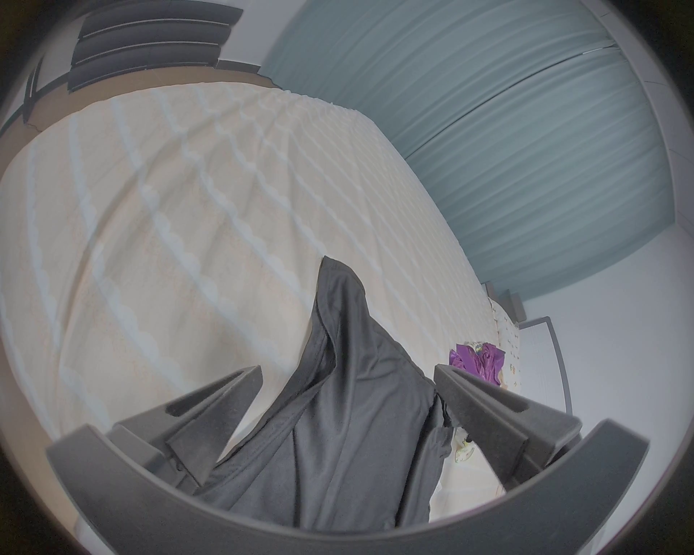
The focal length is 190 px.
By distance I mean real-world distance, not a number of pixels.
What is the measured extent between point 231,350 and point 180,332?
0.05 meters

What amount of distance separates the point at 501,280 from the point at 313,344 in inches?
77.47

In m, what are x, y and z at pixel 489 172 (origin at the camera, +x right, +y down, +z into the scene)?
(1.016, -0.742, 1.013)

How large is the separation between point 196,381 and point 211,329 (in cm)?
4.8

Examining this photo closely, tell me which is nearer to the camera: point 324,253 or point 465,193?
point 324,253

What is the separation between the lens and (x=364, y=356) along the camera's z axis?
0.24 meters

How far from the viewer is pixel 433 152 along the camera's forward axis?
1.11 meters

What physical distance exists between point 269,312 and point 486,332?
1.10 m

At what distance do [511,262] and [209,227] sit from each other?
195.6cm

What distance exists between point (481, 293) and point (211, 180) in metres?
1.41

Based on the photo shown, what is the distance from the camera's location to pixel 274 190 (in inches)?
9.78

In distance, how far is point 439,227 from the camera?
2.824ft

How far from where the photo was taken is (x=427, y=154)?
1.14 metres

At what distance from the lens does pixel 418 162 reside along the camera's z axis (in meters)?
1.20

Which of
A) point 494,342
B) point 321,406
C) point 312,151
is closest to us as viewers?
point 321,406

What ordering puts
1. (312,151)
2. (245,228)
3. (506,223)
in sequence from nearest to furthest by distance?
(245,228)
(312,151)
(506,223)

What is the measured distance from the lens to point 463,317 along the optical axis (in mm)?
635

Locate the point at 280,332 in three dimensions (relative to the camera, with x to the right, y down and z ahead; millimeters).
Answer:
(-69, 59, 189)

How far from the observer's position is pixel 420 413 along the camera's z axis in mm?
281

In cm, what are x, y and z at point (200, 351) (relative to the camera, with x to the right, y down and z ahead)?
(-12.6, 6.4, 13.1)

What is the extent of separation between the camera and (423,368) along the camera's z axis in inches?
13.53

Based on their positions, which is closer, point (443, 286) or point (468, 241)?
point (443, 286)

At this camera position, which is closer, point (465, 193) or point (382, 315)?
point (382, 315)
